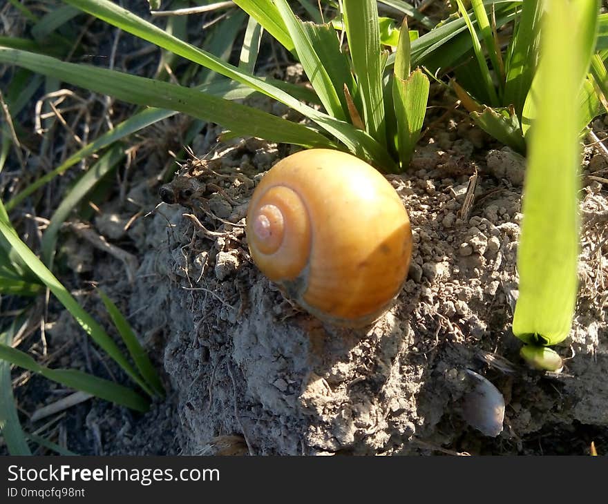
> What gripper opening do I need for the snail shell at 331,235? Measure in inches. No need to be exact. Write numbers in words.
one inch
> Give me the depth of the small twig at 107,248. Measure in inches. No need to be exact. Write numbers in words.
seven inches
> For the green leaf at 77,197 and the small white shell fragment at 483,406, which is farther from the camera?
the green leaf
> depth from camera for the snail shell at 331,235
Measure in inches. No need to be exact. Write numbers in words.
five inches
